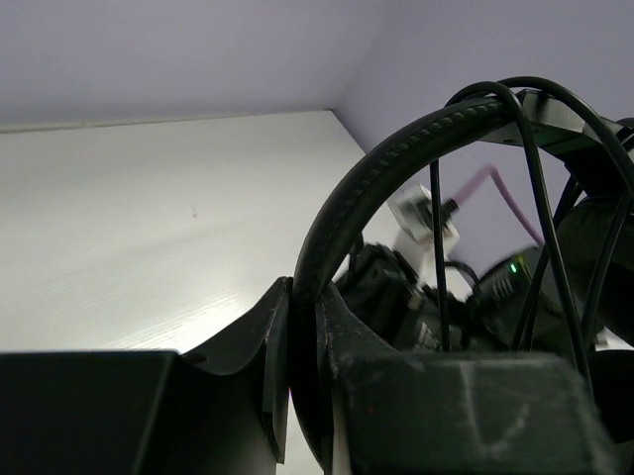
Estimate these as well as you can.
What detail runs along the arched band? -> A line of stitching
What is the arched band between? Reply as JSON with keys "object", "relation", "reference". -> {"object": "arched band", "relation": "between", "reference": "gripper fingers"}
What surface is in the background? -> A plain white tabletop
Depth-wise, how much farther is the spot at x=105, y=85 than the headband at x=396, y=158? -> 44.5 cm, approximately.
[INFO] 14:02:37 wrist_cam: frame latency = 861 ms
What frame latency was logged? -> The logged frame latency was 861 ms.
